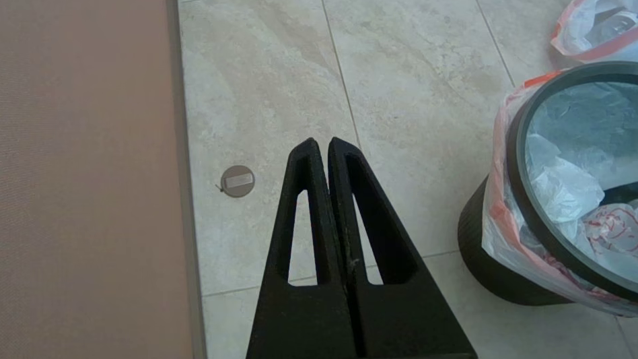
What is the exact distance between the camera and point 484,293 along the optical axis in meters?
0.692

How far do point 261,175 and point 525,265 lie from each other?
457 millimetres

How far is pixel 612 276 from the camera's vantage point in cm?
40.6

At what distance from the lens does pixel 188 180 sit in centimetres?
74.5

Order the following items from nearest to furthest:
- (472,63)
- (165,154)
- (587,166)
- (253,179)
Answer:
(587,166) → (165,154) → (253,179) → (472,63)

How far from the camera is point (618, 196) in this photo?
21.68 inches

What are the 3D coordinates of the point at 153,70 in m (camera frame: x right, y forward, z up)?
(-0.265, 0.674, 0.174)

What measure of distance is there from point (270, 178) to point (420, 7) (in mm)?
485

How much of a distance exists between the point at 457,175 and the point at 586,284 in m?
0.364

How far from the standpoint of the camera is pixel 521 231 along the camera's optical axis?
1.388ft

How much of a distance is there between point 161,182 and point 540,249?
465 millimetres

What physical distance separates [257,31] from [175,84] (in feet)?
0.713

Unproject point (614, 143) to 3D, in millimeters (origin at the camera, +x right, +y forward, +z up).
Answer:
(351, 542, 43)

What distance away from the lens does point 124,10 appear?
611 mm

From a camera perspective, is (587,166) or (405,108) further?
(405,108)

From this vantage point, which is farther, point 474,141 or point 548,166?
point 474,141

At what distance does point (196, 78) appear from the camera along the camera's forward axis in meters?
0.839

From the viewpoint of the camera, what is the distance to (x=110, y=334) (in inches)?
14.91

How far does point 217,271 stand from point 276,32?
1.624ft

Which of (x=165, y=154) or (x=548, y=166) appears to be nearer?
(x=548, y=166)

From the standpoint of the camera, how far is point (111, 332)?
38.2cm

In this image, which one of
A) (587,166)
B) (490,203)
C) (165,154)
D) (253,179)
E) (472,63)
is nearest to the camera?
(490,203)

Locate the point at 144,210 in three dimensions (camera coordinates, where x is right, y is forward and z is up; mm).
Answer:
(-212, 514, -37)
